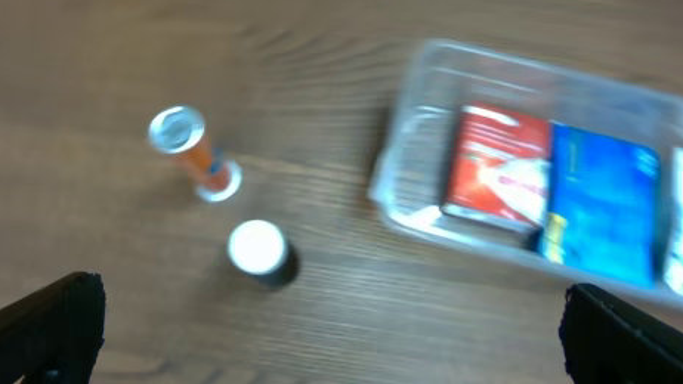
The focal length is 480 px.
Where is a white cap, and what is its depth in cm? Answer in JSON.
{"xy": [256, 241], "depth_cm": 27.0}
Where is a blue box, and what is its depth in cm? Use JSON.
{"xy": [597, 238], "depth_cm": 34.9}
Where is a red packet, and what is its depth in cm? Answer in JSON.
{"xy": [498, 183], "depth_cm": 36.3}
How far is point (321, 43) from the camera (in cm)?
43.5
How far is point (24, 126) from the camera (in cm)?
40.1
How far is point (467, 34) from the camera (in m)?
0.443
